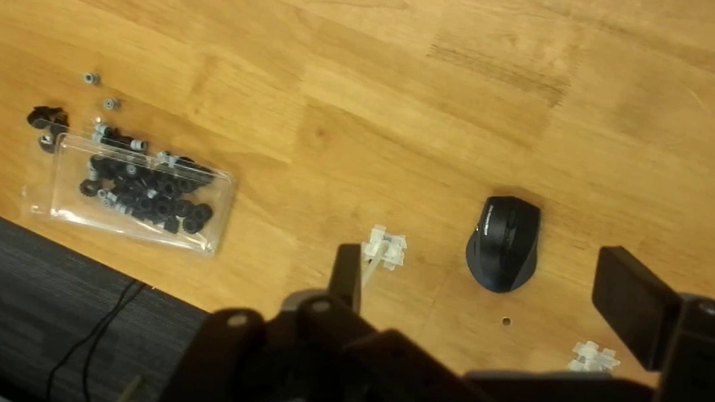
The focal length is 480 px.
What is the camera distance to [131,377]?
5.720 feet

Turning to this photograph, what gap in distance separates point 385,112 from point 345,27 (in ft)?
0.301

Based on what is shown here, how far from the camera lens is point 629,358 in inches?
19.44

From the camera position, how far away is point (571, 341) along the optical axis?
504 millimetres

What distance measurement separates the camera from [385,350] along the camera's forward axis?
0.304 feet

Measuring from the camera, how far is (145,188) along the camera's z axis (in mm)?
577

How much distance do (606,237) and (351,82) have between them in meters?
0.300

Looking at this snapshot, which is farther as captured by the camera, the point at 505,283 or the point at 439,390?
the point at 505,283

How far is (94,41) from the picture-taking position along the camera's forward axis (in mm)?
560

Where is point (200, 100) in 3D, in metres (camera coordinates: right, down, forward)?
(-0.171, -0.110, 0.545)

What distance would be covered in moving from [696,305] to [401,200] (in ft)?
1.324

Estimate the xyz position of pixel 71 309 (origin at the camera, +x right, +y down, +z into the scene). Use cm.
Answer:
(-99.0, 37.8, 173.5)

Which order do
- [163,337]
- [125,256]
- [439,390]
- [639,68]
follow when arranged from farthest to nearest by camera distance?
[163,337]
[125,256]
[639,68]
[439,390]

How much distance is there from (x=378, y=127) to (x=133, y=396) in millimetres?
1688

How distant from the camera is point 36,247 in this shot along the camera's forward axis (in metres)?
1.705

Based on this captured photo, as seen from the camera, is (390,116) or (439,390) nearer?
(439,390)

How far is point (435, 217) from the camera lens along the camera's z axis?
1.670ft

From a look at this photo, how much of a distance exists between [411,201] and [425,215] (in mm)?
21

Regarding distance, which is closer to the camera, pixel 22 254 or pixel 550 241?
pixel 550 241

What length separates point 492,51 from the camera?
1.490ft

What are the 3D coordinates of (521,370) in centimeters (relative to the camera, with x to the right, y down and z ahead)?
(18.2, 18.9, 52.7)

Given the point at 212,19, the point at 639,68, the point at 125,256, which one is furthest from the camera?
the point at 125,256

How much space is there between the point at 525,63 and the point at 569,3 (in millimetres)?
61
